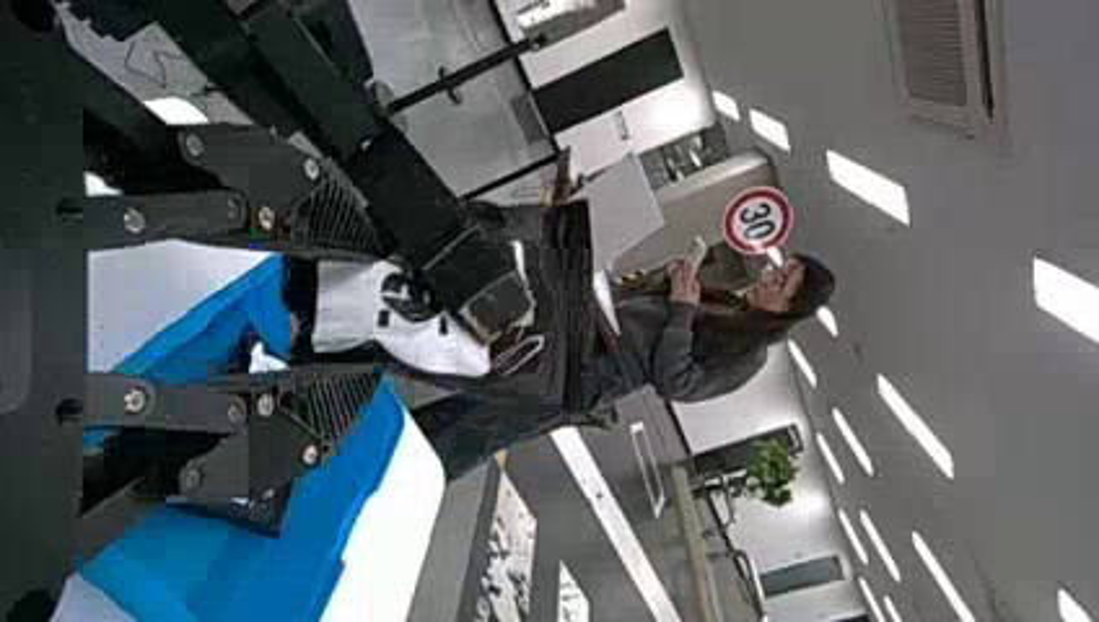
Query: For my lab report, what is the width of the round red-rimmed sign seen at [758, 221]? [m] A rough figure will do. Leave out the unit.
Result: 0.4
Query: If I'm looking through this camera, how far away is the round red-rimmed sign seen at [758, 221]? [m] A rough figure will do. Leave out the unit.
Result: 3.7
